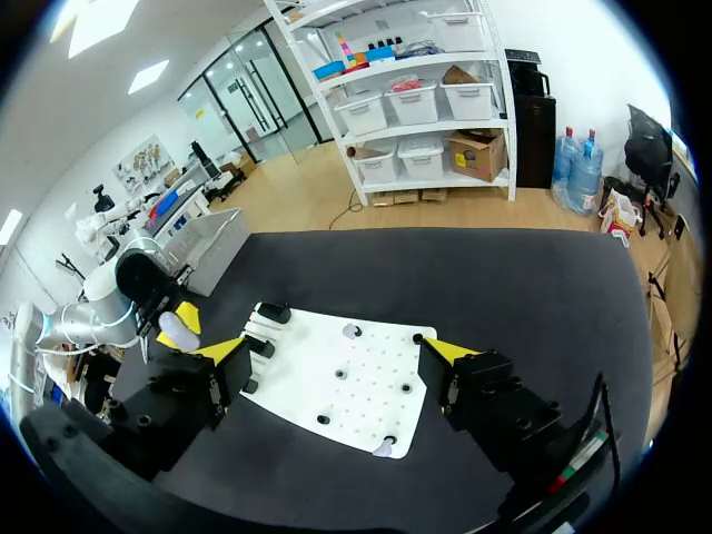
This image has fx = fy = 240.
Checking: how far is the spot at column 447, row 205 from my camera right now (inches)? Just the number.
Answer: 59.3
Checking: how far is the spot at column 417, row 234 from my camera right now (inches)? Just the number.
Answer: 15.0
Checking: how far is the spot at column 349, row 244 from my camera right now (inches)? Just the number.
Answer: 16.8
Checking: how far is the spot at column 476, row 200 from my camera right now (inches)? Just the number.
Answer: 56.0
